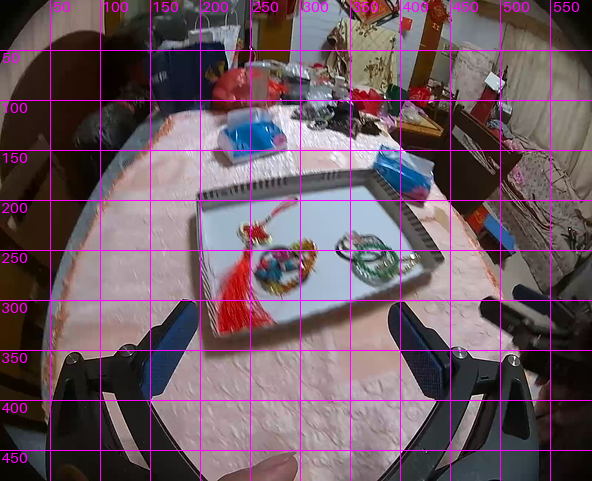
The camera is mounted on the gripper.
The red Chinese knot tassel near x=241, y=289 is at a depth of 11 inches.
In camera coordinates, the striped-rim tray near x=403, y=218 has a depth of 14 inches.
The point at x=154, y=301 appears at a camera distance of 10 inches.
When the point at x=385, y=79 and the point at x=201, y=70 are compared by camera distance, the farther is the point at x=385, y=79.
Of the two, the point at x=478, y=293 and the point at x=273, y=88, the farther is the point at x=273, y=88.
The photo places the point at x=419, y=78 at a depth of 92 inches.
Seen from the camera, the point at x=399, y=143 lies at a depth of 69 inches.
